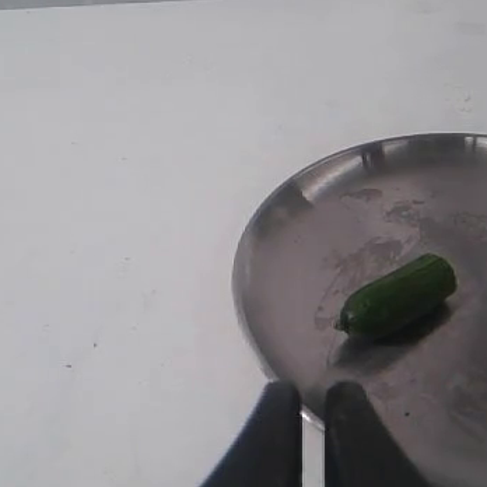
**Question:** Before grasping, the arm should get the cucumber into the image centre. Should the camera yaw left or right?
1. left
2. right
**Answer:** 2. right

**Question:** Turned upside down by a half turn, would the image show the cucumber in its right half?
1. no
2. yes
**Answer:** 1. no

